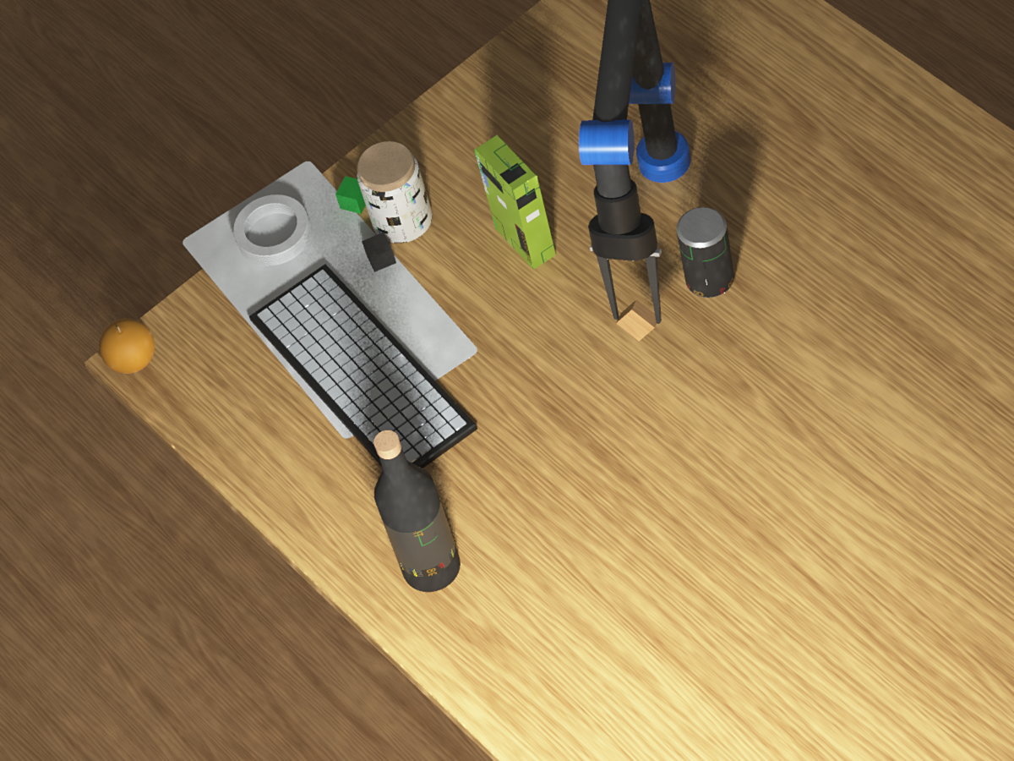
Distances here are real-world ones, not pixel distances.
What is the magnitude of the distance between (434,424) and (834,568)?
1.862 ft

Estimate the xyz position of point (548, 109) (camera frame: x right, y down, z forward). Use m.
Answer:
(0.059, -0.385, 3.929)

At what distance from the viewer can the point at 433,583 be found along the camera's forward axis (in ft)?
11.495

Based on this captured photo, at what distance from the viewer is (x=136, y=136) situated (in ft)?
16.966

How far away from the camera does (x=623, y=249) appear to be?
348.4 centimetres

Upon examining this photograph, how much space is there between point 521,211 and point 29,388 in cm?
150.7

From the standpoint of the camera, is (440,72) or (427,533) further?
(440,72)

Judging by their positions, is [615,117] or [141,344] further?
[141,344]

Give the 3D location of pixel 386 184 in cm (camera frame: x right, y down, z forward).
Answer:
(-16.2, -26.4, 372.9)

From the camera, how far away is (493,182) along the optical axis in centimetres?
369.4

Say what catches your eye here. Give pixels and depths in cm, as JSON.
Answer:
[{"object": "jar", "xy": [394, 192], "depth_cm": 374.1}, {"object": "bottle", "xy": [414, 518], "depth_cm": 337.3}]

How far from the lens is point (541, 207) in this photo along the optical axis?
369.1cm

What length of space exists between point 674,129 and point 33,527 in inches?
59.73

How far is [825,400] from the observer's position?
358.6 centimetres

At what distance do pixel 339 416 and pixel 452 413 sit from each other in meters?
0.154

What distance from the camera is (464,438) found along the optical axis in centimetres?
363.8

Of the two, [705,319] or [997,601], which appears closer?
[997,601]

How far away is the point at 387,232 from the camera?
3815 millimetres
